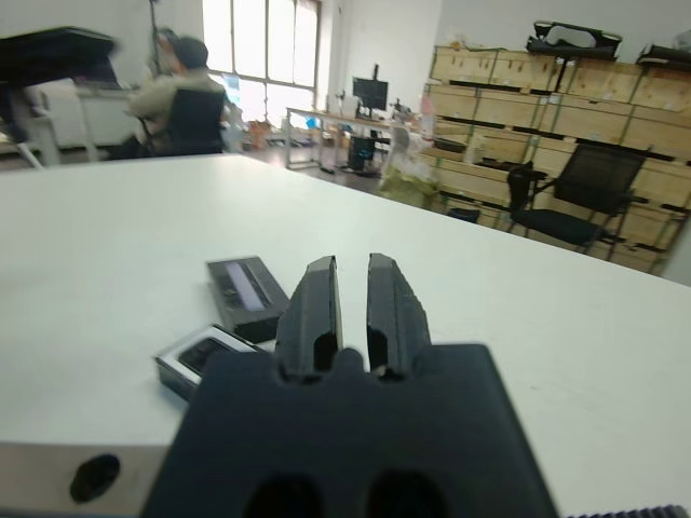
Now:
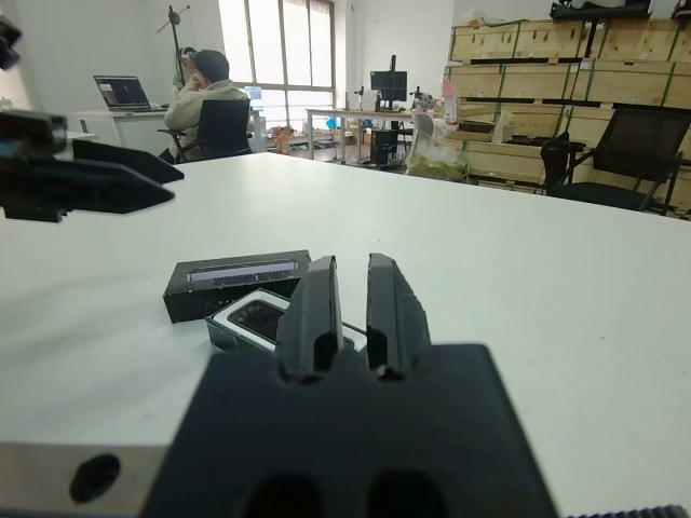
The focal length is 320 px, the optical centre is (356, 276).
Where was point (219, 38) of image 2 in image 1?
[200, 23]
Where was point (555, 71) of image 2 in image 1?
[526, 101]
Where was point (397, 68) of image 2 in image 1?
[379, 78]
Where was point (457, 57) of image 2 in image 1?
[437, 76]
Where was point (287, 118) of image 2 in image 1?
[266, 112]
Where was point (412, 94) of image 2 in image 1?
[392, 105]
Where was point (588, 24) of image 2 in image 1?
[560, 60]
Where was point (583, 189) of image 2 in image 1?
[542, 216]
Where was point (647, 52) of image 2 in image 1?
[611, 92]
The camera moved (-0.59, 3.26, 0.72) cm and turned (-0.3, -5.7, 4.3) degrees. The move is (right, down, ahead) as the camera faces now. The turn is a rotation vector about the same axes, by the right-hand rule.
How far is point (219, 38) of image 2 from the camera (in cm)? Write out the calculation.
Same point in image 1: (200, 23)
Lens distortion: small
Without the rotation = (200, 23) rotated by (0.3, 5.7, -4.3) degrees = (220, 42)
Parallax in y = 42 - 38 = 4 px, too small to triangulate
Estimated depth ≈ 353.0 cm
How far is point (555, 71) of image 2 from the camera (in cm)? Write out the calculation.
Same point in image 1: (526, 101)
Lens distortion: small
Without the rotation = (526, 101) rotated by (0.3, 5.7, -4.3) degrees = (555, 74)
Parallax in y = 74 - 71 = 3 px, too small to triangulate
Estimated depth ≈ 254.5 cm
